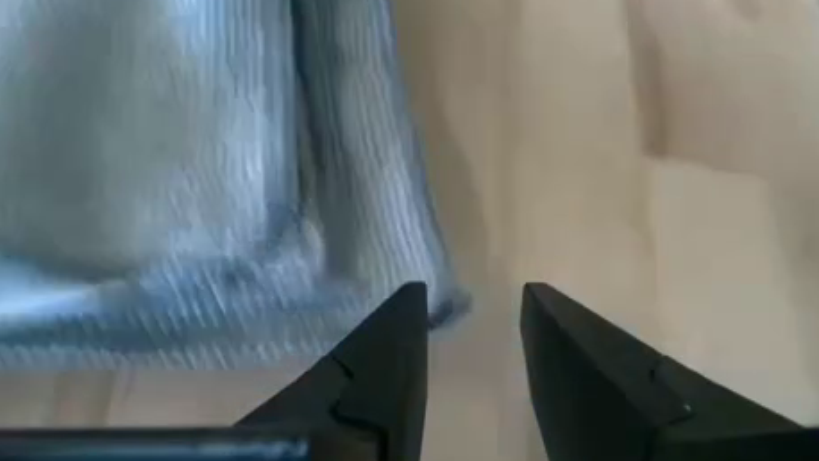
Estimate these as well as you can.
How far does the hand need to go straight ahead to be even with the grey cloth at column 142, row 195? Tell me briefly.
The grey cloth at column 142, row 195: 0.016 m.

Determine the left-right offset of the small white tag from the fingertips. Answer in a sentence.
It's 0.089 m to the left.

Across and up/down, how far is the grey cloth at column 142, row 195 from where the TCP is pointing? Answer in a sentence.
Correction is 0.070 m to the left and 0.017 m up.

